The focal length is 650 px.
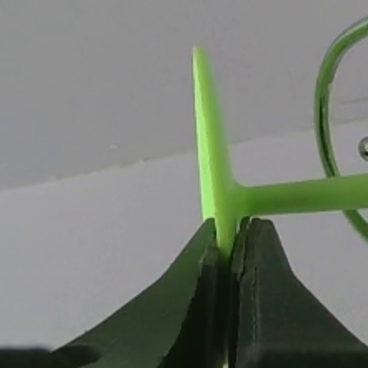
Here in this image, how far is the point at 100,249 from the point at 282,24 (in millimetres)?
229

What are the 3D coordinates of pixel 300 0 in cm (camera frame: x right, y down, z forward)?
(8.9, -14.0, 48.6)

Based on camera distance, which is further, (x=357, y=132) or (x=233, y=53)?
(x=357, y=132)

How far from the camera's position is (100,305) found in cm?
50.9

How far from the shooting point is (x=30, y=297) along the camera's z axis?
0.513 meters

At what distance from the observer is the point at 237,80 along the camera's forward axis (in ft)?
1.775

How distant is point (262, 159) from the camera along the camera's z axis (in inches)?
23.41

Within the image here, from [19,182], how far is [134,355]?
1.677ft

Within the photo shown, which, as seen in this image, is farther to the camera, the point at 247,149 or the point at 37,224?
the point at 247,149

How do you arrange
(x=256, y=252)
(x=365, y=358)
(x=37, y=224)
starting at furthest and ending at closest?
1. (x=37, y=224)
2. (x=256, y=252)
3. (x=365, y=358)

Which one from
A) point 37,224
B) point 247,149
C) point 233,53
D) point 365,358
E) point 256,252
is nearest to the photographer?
point 365,358

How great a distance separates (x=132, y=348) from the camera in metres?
0.079

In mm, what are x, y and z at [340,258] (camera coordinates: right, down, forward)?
(130, 62, 534)

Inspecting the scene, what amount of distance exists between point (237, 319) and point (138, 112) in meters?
0.461

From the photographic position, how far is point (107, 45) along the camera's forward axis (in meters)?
0.479

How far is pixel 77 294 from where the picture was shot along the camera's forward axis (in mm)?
515

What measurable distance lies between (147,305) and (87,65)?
1.351 feet

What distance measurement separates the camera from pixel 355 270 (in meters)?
0.528

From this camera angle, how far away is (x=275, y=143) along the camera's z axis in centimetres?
60.6

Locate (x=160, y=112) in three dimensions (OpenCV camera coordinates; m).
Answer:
(-0.018, -0.060, 0.548)

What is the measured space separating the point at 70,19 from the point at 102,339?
397mm

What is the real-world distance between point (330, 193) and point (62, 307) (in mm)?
391

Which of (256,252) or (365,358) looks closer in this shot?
(365,358)
